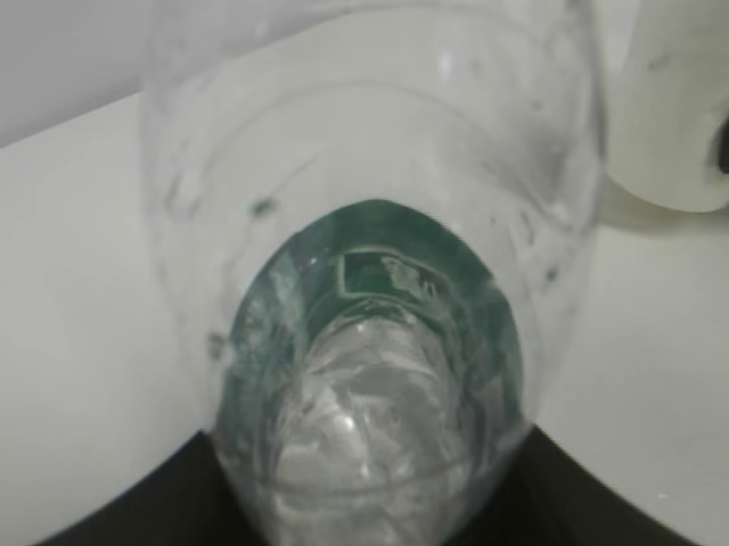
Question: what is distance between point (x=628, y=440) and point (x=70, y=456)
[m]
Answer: 0.169 m

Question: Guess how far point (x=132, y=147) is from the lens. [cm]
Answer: 31.7 cm

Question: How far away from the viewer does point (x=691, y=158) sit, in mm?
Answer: 221 mm

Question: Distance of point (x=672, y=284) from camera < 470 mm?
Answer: yes

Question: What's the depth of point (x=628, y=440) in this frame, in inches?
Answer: 6.6 in

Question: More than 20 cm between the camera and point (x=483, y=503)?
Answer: no

